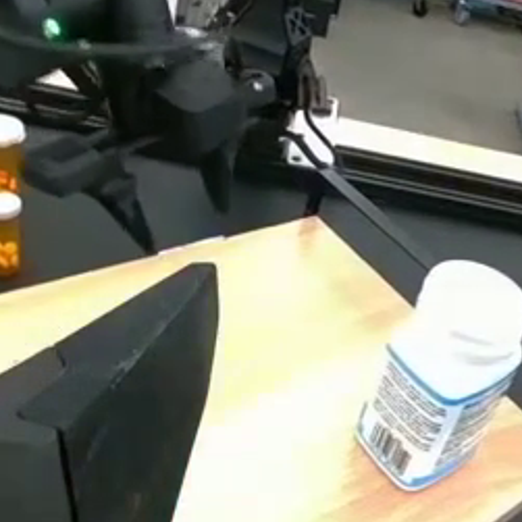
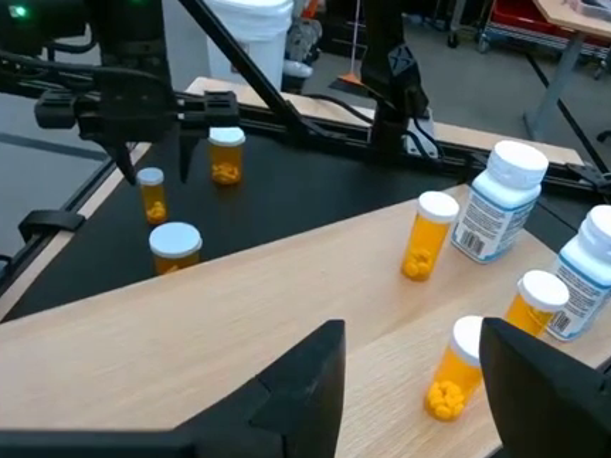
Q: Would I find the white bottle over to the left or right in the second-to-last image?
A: Right.
